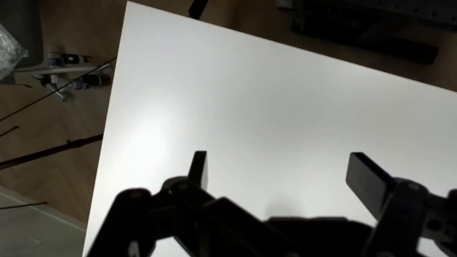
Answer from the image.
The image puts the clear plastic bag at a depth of 1.026 m.
